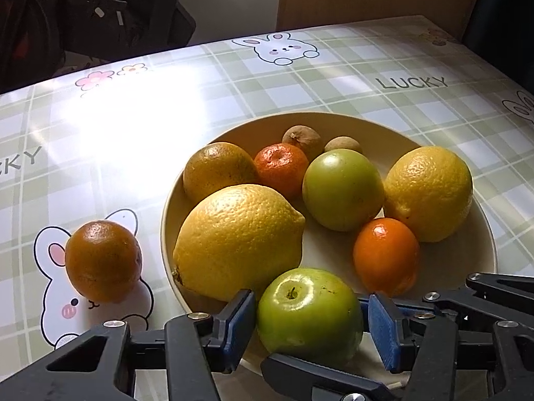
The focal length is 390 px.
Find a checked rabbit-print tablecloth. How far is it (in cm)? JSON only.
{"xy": [11, 169], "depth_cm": 23.2}
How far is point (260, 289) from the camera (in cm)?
16.7
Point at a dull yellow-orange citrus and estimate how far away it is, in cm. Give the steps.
Pixel: (218, 172)
Endpoints: (181, 181), (251, 157)
Apparent span = sqrt((251 - 181)^2 + (181 - 157)^2) = 74 px
Actual span ≈ 4.2 cm
Depth = focal length * actual span / apparent span = 390 * 4.2 / 74 = 22.1 cm
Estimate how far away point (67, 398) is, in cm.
5.5
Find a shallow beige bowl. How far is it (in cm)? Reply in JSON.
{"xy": [480, 221], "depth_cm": 22.7}
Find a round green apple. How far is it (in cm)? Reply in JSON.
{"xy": [309, 316], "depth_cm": 14.3}
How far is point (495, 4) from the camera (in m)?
0.498
